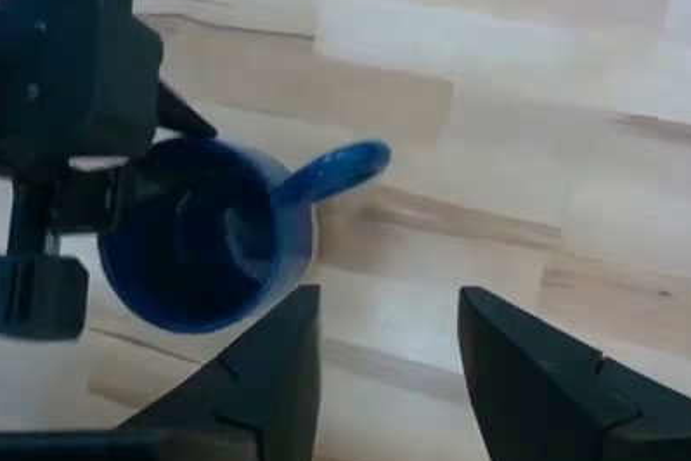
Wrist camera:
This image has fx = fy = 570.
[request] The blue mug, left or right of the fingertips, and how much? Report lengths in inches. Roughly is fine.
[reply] 4 in left
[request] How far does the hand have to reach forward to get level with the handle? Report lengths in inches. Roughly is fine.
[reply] 7 in
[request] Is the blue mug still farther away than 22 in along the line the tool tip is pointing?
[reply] no
